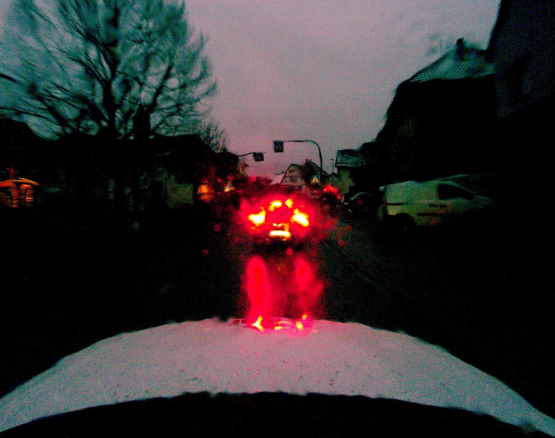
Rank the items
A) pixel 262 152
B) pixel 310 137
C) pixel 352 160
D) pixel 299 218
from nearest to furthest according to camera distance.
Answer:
1. pixel 299 218
2. pixel 310 137
3. pixel 262 152
4. pixel 352 160

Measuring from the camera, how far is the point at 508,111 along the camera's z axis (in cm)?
1194

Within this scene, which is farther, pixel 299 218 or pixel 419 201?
pixel 419 201

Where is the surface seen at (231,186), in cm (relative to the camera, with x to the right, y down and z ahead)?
(-526, -364, 3617)

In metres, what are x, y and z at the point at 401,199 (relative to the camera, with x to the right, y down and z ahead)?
(4.24, -0.69, 11.51)

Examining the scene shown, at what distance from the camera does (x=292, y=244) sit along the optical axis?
955cm

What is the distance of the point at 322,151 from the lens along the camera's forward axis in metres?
26.9

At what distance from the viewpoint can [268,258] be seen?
30.7 ft

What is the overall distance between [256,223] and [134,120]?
5729mm

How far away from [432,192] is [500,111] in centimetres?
456

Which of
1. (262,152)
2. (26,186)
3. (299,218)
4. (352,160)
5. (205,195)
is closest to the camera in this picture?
(299,218)

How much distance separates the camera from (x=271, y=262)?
31.1ft

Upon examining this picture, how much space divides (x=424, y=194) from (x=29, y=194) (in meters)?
13.8

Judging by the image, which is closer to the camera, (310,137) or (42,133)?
(42,133)

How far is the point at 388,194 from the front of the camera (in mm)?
11604

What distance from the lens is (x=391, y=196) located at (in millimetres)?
11239

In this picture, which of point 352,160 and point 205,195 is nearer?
point 205,195

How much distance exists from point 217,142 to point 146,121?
14827 millimetres

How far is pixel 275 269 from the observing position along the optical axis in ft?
31.3

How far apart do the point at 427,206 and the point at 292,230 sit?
5.04 m

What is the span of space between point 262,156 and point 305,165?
323 inches

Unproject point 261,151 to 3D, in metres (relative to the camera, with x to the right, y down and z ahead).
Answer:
(-1.72, -7.17, 34.07)

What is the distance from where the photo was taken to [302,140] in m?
27.0
